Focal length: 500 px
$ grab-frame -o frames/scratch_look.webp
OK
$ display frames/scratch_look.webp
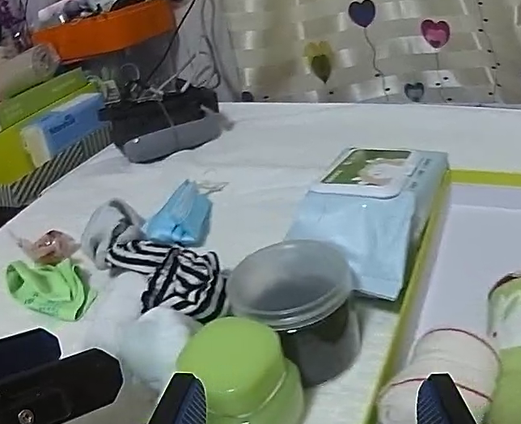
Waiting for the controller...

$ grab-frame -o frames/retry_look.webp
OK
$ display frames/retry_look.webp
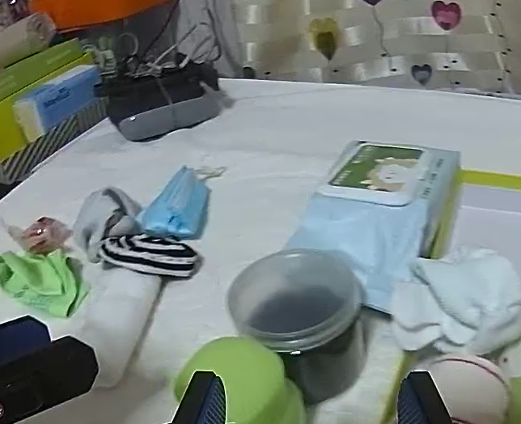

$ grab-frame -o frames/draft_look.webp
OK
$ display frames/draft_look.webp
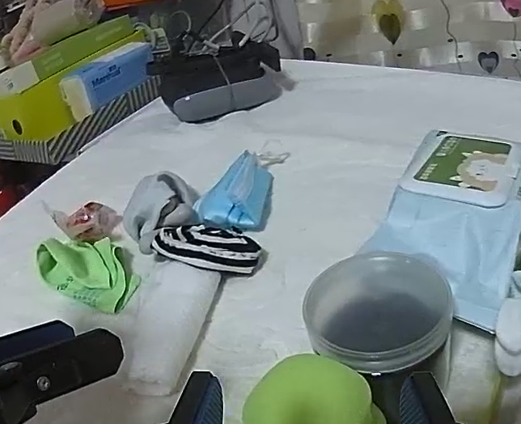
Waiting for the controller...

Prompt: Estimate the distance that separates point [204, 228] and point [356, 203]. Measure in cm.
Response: 12.1 cm.

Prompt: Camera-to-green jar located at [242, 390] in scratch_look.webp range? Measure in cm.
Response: 21.1 cm.

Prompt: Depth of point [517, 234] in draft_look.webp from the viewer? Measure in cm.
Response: 23.7 cm.

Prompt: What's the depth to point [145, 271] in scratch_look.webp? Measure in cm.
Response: 37.8 cm.

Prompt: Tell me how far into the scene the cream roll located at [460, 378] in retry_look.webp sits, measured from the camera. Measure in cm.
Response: 20.0 cm.

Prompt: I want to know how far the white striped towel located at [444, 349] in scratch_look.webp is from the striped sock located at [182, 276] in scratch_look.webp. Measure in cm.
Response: 18.9 cm.

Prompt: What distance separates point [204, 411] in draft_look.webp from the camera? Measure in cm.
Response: 10.1 cm.

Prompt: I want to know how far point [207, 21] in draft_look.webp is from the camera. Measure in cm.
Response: 94.6 cm.

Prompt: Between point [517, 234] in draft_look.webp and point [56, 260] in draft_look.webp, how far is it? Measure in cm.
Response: 33.6 cm.

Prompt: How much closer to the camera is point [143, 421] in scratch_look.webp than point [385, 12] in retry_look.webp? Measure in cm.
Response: 45.0 cm.

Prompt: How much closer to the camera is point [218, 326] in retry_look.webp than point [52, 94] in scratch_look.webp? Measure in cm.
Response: 46.1 cm.

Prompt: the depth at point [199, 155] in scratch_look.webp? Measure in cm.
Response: 63.3 cm.

